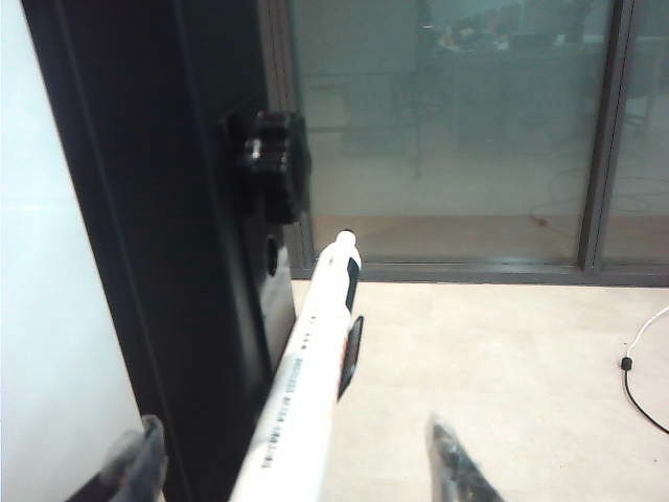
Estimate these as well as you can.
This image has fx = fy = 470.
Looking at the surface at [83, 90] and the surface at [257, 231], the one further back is the surface at [257, 231].
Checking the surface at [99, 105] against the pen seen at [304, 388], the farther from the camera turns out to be the pen seen at [304, 388].
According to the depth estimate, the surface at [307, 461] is 8.4 cm from the camera.
